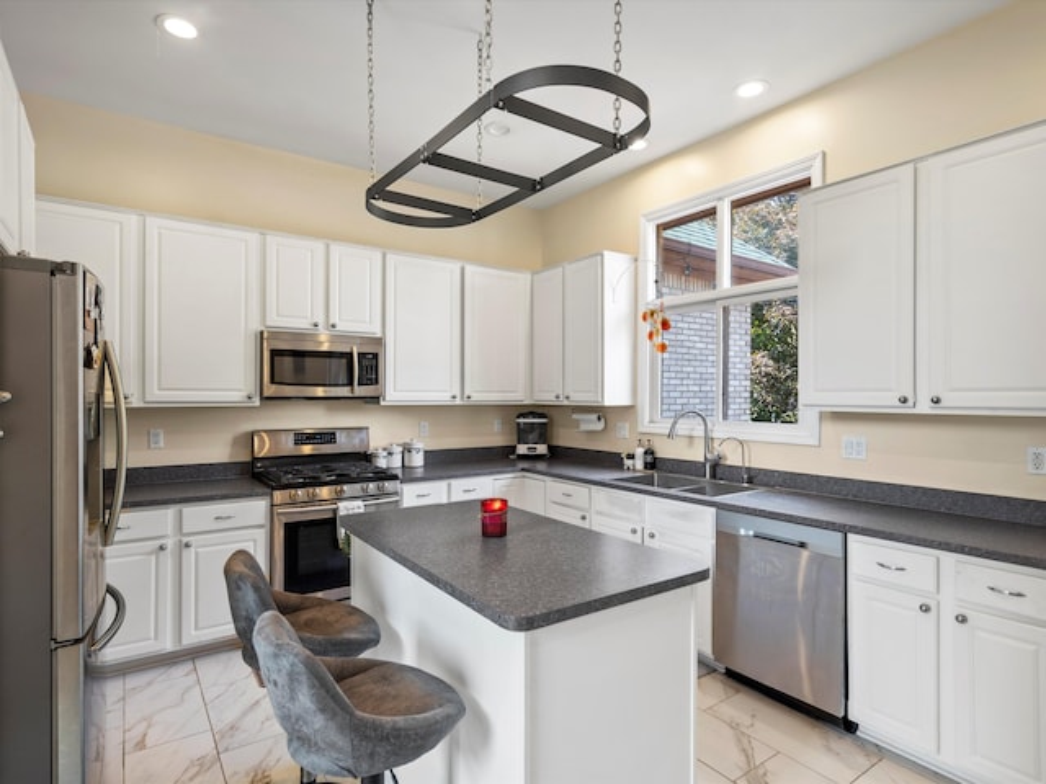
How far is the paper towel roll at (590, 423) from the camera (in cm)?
444.5
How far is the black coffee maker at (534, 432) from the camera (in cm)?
482.0
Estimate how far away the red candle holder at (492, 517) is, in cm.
204.1
